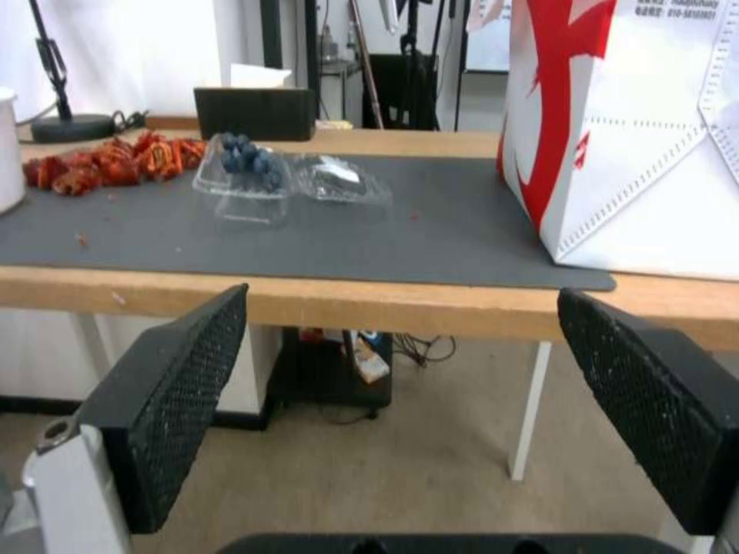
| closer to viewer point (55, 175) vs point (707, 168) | Point (707, 168) |
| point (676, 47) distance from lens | 26.6 centimetres |
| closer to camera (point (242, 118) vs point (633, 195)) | Point (633, 195) |
